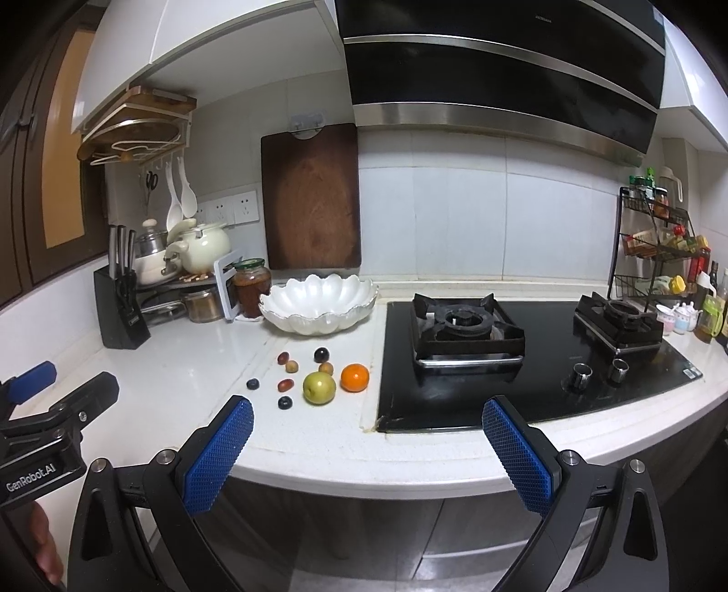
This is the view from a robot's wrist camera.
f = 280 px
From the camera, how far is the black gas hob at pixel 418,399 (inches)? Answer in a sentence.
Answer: The black gas hob at pixel 418,399 lies at roughly 15.5 inches from the camera.
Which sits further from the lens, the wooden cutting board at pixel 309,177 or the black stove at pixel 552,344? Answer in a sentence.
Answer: Given the black stove at pixel 552,344 and the wooden cutting board at pixel 309,177, the farther one from the lens is the wooden cutting board.
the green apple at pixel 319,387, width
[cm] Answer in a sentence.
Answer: To grasp the green apple at pixel 319,387, the gripper must open about 4.8 centimeters.
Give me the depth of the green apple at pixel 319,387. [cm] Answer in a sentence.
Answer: The distance between the lens and the green apple at pixel 319,387 is 38.4 centimeters.
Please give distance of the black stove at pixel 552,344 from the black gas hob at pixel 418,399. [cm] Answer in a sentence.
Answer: The 3D distance between the black stove at pixel 552,344 and the black gas hob at pixel 418,399 comes to 33.3 centimeters.
